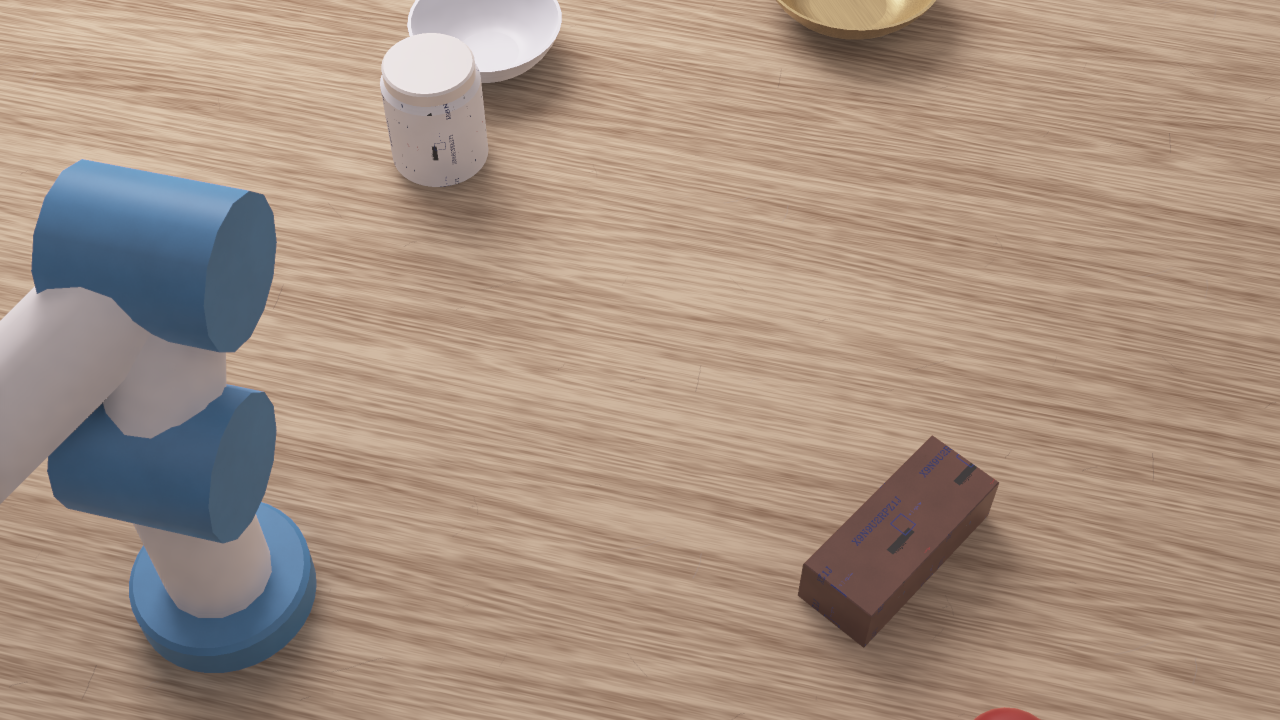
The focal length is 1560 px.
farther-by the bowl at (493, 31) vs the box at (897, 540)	39 centimeters
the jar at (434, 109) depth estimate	131 centimeters
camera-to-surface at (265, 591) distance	110 centimeters
